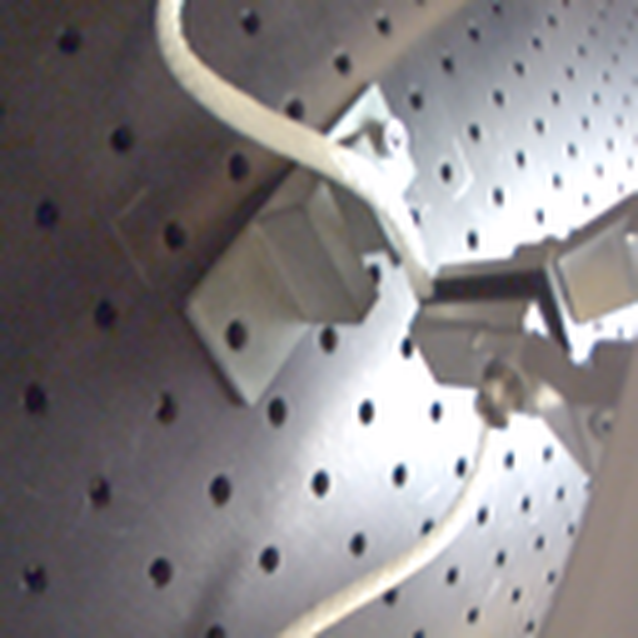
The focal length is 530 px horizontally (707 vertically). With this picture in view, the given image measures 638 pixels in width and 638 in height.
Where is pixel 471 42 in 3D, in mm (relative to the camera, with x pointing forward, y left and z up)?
(211, -64, 92)

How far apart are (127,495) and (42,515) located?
0.02m

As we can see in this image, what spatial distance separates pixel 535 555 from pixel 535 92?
179mm

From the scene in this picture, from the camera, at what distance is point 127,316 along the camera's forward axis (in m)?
0.13

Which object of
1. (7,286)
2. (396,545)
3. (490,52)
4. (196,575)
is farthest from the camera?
(490,52)

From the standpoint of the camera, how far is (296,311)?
0.513ft

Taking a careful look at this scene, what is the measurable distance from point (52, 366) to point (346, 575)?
0.361 feet

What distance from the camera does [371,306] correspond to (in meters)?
0.14

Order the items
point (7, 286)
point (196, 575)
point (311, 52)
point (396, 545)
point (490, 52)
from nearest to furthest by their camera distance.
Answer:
point (7, 286), point (196, 575), point (311, 52), point (396, 545), point (490, 52)

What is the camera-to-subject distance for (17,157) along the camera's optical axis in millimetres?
112

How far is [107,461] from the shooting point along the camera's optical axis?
0.13 m

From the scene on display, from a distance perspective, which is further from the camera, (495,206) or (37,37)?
(495,206)

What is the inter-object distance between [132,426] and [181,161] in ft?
0.18

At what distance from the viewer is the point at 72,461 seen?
4.79 inches

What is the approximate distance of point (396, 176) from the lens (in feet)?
0.59

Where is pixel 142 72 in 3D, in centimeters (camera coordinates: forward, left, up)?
(13.0, 4.9, 5.1)

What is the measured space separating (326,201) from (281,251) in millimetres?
22

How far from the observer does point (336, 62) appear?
0.575ft

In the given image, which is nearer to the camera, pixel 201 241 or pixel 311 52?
pixel 201 241

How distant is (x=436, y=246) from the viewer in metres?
0.20

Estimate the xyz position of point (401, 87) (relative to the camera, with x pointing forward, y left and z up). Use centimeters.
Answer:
(18.5, -2.9, 6.6)

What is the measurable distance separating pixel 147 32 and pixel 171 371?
71 mm

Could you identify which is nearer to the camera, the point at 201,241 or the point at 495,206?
the point at 201,241
